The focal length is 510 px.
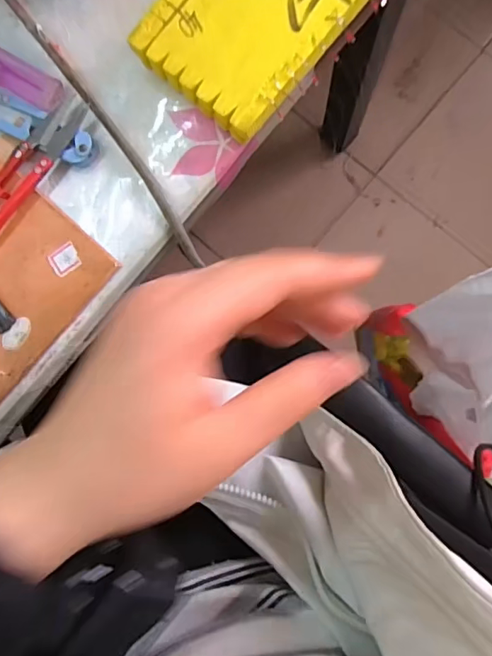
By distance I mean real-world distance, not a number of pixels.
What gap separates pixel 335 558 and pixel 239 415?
0.413ft

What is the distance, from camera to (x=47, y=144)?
0.893 feet

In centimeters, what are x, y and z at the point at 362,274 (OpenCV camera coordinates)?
(4.5, -2.1, 19.5)

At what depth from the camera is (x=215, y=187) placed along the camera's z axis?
276mm

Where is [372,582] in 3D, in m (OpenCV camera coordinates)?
(0.056, 0.111, 0.230)

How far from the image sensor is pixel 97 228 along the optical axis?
0.276 meters

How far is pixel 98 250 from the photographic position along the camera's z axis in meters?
0.275

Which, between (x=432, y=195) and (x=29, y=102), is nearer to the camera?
(x=29, y=102)

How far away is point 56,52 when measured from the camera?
27.3 cm

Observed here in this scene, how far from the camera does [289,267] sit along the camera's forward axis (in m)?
0.187

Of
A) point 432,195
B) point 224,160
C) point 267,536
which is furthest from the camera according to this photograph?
point 432,195

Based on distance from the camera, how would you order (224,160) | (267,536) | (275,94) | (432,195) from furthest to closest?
(432,195) > (267,536) > (224,160) > (275,94)

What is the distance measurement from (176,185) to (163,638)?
0.250 m

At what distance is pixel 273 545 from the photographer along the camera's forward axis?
11.63 inches

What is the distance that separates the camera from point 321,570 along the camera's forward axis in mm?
264

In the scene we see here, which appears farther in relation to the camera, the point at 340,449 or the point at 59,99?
the point at 340,449

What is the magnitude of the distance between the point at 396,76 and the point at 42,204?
33.54 inches

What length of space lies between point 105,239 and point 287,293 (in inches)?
5.22

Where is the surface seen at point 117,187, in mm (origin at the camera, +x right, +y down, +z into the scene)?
(-71, -78, 275)

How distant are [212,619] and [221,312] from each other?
0.207m

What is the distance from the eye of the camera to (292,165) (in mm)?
911

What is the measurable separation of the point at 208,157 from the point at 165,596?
0.216 meters

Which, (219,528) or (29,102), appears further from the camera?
(219,528)
